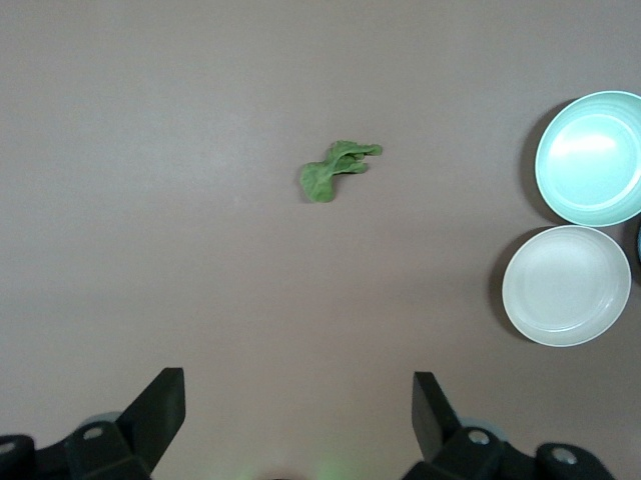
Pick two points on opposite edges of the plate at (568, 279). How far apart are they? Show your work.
True size ≈ 19.5 cm
Edges: (566, 226), (566, 345)
Size in the image = 345 - 226 = 119 px
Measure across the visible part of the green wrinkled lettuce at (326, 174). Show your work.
True size ≈ 11.2 cm
Edges: (305, 193), (361, 145)
Size in the image = √((361 - 305)² + (193 - 145)²) = 74 px
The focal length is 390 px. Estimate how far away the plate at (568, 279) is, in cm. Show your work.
Depth = focal length · true size / size in the image = 390 · 19.5 / 119 = 63.9 cm
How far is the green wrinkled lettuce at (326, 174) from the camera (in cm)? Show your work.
Depth = focal length · true size / size in the image = 390 · 11.2 / 74 = 59.0 cm
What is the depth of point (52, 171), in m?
0.62
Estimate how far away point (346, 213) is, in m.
0.62
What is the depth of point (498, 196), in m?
0.61
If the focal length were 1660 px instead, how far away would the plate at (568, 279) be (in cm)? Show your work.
Depth = focal length · true size / size in the image = 1660 · 19.5 / 119 = 272.0 cm
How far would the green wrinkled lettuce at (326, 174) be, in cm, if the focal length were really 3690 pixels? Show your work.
Depth = focal length · true size / size in the image = 3690 · 11.2 / 74 = 558.5 cm
